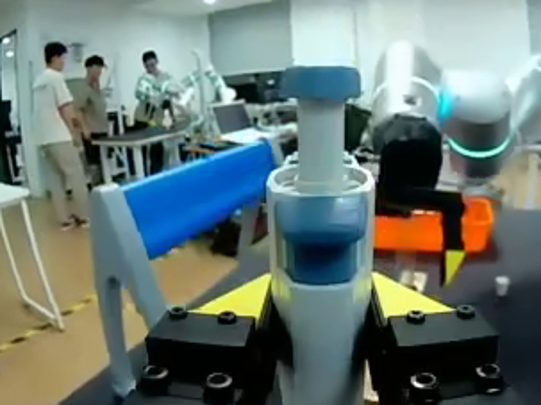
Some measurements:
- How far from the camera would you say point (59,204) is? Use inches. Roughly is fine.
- about 127 in
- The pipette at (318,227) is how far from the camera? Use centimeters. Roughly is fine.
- about 10 cm
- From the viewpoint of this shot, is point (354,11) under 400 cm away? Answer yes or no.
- no
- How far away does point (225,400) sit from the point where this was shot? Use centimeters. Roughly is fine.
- about 9 cm
